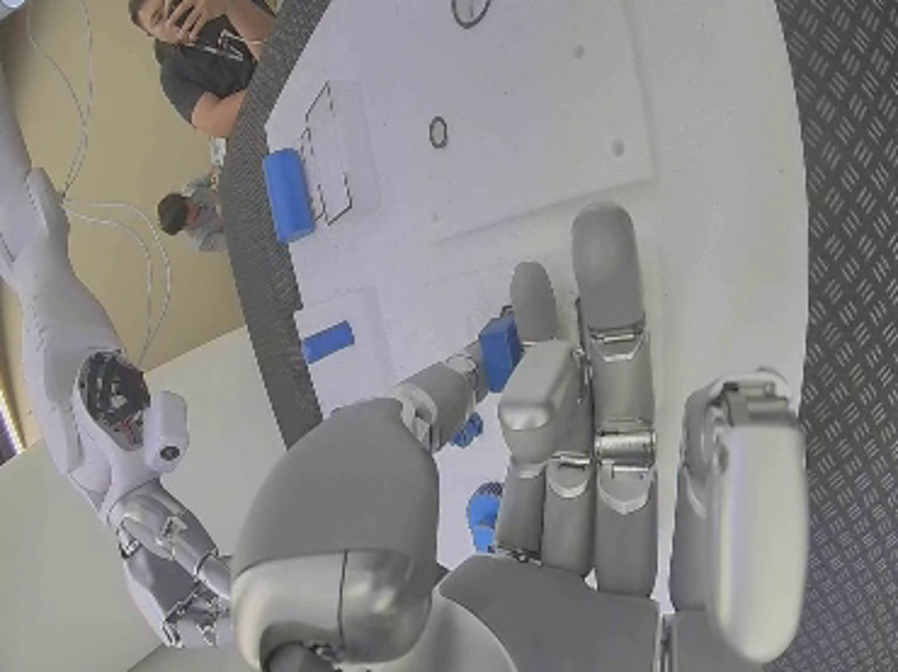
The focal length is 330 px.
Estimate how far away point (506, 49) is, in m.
0.106
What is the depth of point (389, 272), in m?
0.205
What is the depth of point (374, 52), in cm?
15.1
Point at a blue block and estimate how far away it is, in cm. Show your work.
Location: (285, 173)
Endpoints: (280, 152), (297, 238)
Apparent span = sqrt((297 - 280)^2 + (238 - 152)^2) = 88 px
Real span: about 6.1 cm
Distance from the camera = focal length * real span / apparent span = 330 * 6.1 / 88 = 22.9 cm
